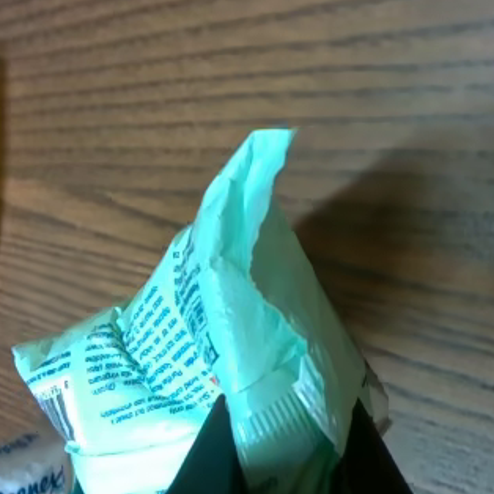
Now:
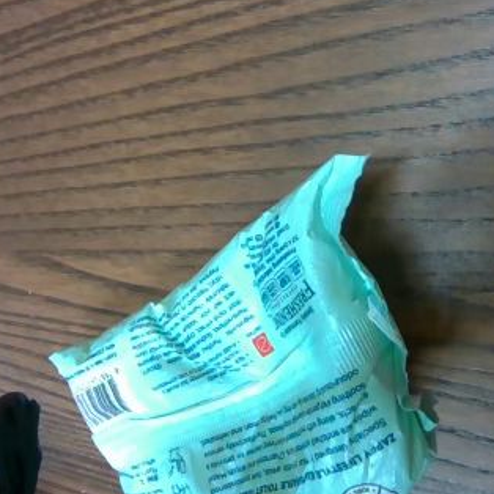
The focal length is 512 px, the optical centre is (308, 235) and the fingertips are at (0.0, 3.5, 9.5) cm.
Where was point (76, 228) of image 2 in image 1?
[129, 166]
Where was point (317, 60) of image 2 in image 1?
[395, 9]
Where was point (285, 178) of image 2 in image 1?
[349, 128]
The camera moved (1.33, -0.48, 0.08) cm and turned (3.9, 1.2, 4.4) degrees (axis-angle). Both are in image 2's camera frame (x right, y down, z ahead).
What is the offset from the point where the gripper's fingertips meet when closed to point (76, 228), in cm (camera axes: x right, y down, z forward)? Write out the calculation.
Match in image 1: (129, 166)
Lens distortion: small
Without the rotation = (129, 166) rotated by (-3.9, -1.2, -4.4) degrees = (115, 215)
Disparity in x = 115 - 76 = 39 px
Pixels from centre = 115 - 308 = -193 px
Depth = (focal length * move right - pixels from centre * move ahead) / disparity = (512 * 1.33 - (-193) * 0.08) / 39 = (680.96 - (-15.44)) / 39 = 696.4 / 39 = 17.9 cm
Right of the camera = (x - centre x) * depth / focal length = (76 - 308) * 17.9 / 512 = -8.1 cm
Down from the camera = (y - centre y) * depth / focal length = (228 - 235) * 17.9 / 512 = -0.2 cm
Offset = (right, down, depth) - fingertips = (-8.1, -0.2, 17.9) - (0.0, 3.5, 9.5) = (-8.1, -3.7, 8.4) cm
Would closing now pinch that exact spot? no
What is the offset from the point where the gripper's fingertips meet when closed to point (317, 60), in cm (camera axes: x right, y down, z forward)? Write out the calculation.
Match in image 1: (395, 9)
Lens distortion: small
Without the rotation = (395, 9) rotated by (-3.9, -1.2, -4.4) degrees = (366, 45)
Disparity in x = 366 - 317 = 49 px
Pixels from centre = 366 - 308 = 58 px
Depth = (focal length * move right - pixels from centre * move ahead) / disparity = (512 * 1.33 - 58 * 0.08) / 49 = (680.96 - 4.64) / 49 = 676.32 / 49 = 13.8 cm
Right of the camera = (x - centre x) * depth / focal length = (317 - 308) * 13.8 / 512 = 0.2 cm
Down from the camera = (y - centre y) * depth / focal length = (60 - 235) * 13.8 / 512 = -4.7 cm
Offset = (right, down, depth) - fingertips = (0.2, -4.7, 13.8) - (0.0, 3.5, 9.5) = (0.2, -8.2, 4.3) cm
Would closing now pinch that exact spot? no
